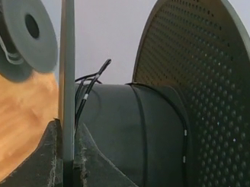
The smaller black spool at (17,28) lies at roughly 57.3 centimetres from the camera.
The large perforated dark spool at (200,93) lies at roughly 16.1 centimetres from the camera.
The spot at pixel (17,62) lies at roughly 65.0 centimetres from the camera.
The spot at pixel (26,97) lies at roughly 66.6 centimetres from the camera.
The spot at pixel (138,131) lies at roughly 17.8 centimetres from the camera.
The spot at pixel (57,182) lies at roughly 8.3 centimetres from the camera.
